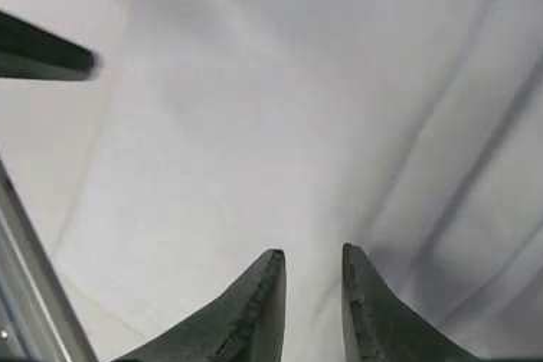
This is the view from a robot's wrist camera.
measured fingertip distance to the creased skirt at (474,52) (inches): 2.6
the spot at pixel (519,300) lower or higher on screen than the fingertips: lower
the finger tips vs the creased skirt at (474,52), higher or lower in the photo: lower
